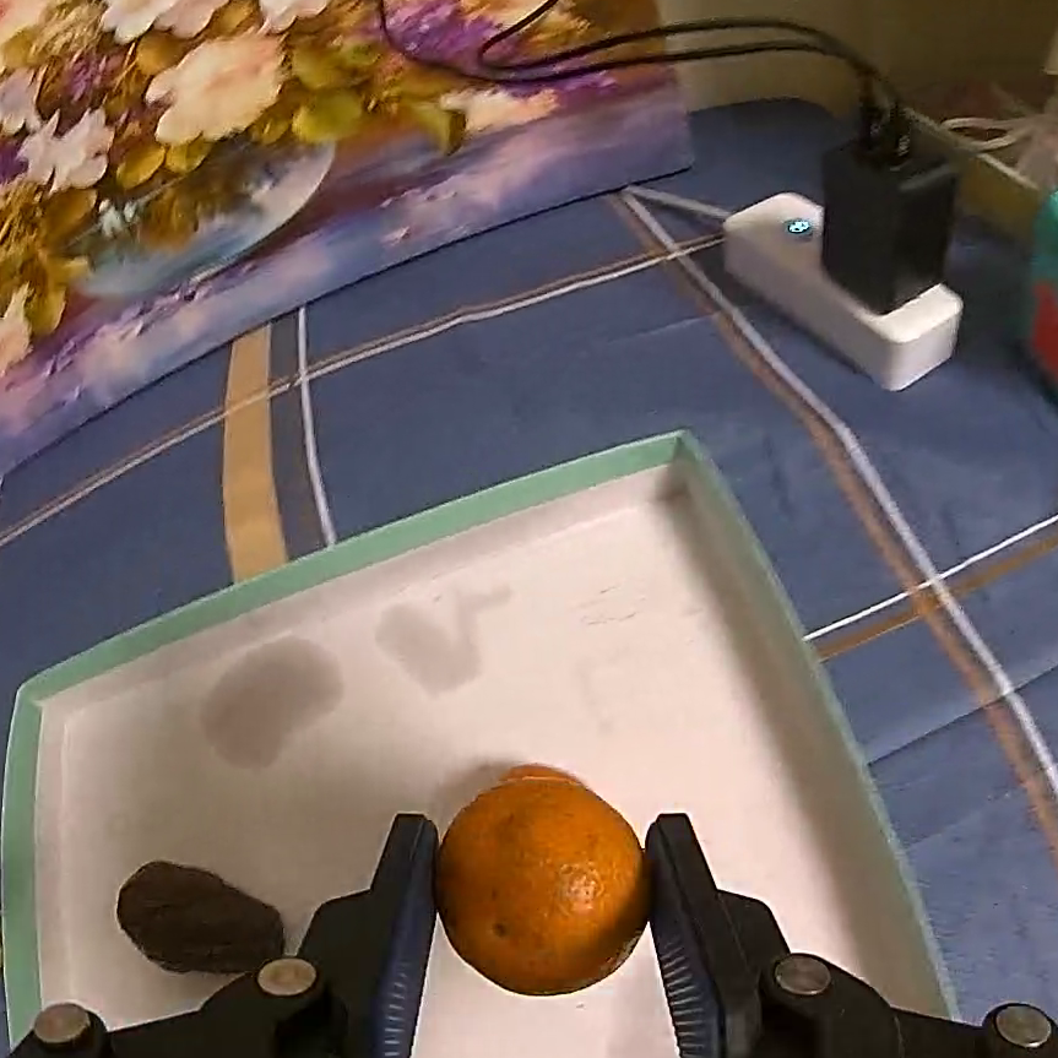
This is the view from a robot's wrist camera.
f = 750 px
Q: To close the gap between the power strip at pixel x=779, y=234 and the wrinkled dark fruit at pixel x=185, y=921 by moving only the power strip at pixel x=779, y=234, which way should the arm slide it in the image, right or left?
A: Left
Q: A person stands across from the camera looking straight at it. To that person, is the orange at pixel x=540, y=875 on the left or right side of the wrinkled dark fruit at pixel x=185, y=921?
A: Left
